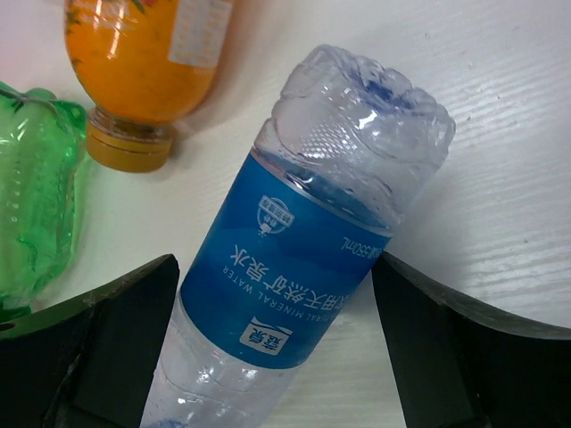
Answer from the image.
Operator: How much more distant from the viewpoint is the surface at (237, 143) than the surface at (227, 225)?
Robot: about 6.5 cm
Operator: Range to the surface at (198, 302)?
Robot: about 12.5 cm
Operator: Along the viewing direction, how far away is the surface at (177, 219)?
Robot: about 20.1 cm
